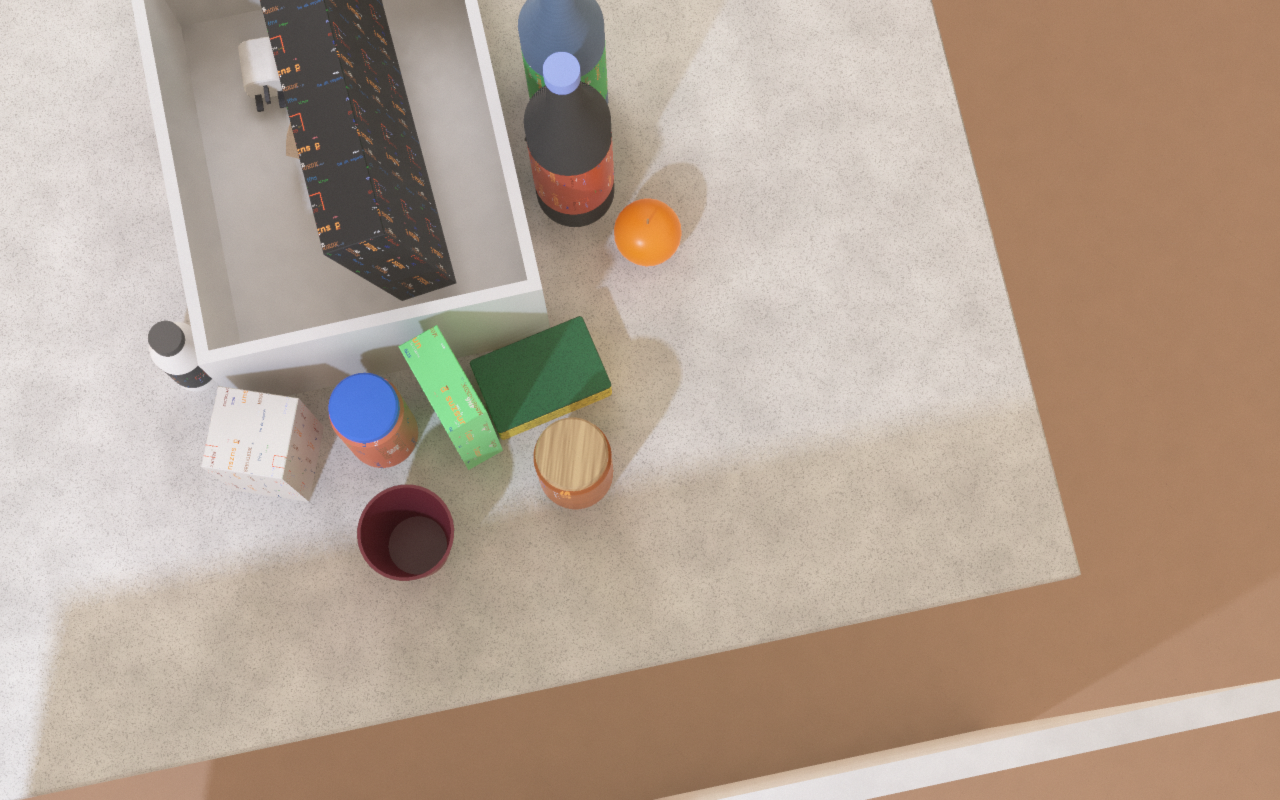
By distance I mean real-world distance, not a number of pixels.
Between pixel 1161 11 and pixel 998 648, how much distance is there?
36.24 inches

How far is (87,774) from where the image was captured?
1.640m

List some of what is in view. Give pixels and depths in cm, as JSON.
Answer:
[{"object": "box", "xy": [452, 396], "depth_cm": 152.5}, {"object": "sponge", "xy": [541, 377], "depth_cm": 167.4}]

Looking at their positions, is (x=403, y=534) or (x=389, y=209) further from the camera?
(x=403, y=534)

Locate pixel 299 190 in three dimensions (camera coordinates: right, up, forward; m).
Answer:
(-0.329, 0.202, 1.752)

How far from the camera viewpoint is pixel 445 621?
1668mm

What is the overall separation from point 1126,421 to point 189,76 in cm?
130.4

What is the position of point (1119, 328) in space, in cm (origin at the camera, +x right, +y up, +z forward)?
(64.3, 9.6, 243.3)

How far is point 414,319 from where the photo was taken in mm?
1559

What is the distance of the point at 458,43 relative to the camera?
1.783 meters

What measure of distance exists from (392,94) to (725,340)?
0.385m

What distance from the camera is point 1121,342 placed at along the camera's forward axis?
2.429 metres

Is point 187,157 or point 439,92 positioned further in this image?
point 439,92

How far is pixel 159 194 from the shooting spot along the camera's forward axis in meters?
1.755

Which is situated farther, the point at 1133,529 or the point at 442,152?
the point at 1133,529

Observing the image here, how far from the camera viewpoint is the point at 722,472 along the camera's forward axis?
1.697 m

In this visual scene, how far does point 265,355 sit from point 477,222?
28.0 cm

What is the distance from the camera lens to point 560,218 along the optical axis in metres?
1.728
